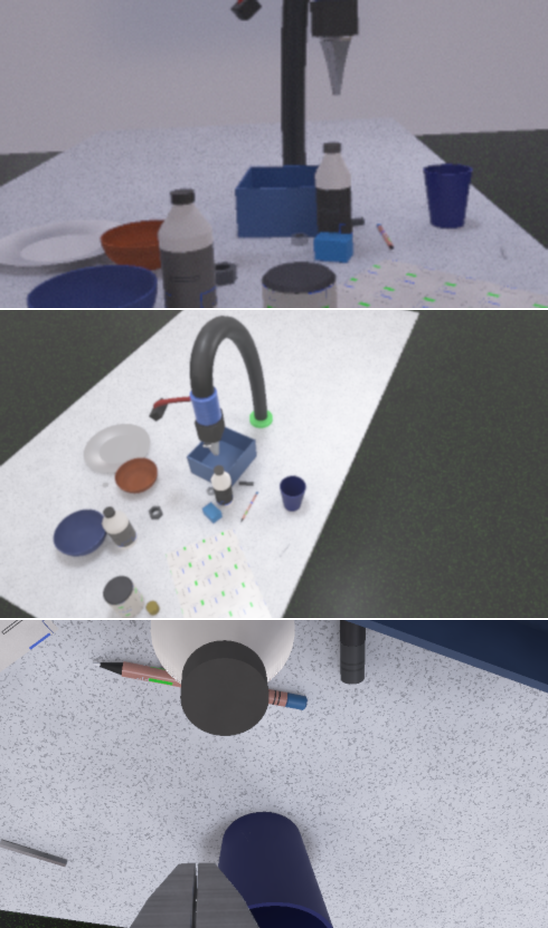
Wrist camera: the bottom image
<question>Please say if the cup located at x=280, y=879 is on the left or right of the tool.</question>
<answer>Right</answer>
<question>How far across, left or right, is the pen located at x=164, y=679 from the jaws? No need to be exact.</question>
<answer>0.03 meters to the left</answer>
<question>my fingertips and the battery located at x=351, y=652, less than 0.1 meters apart?</question>
<answer>No</answer>
<question>Which way is the driver bit located at x=32, y=852, left or right of the gripper jaws?</question>
<answer>Left</answer>
